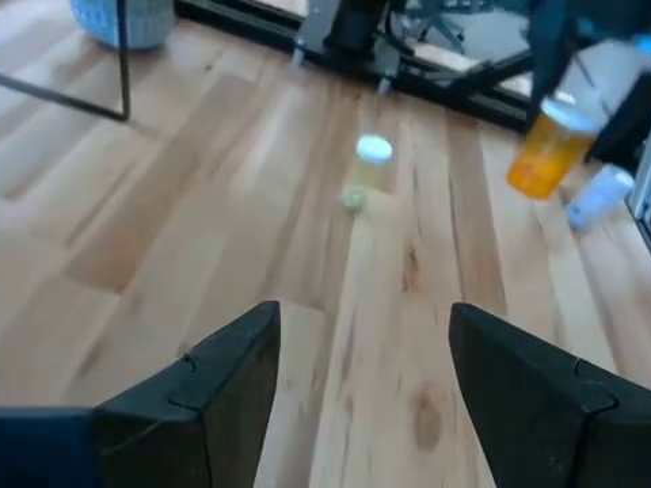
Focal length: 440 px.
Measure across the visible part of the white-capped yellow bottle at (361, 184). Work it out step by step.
Real size ≈ 6.7 cm
Endpoints: (353, 212), (378, 136)
Apparent size = √((378 - 353)² + (212 - 136)²) = 80 px
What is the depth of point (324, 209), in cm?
35.8
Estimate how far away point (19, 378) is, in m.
0.217
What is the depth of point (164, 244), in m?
0.294
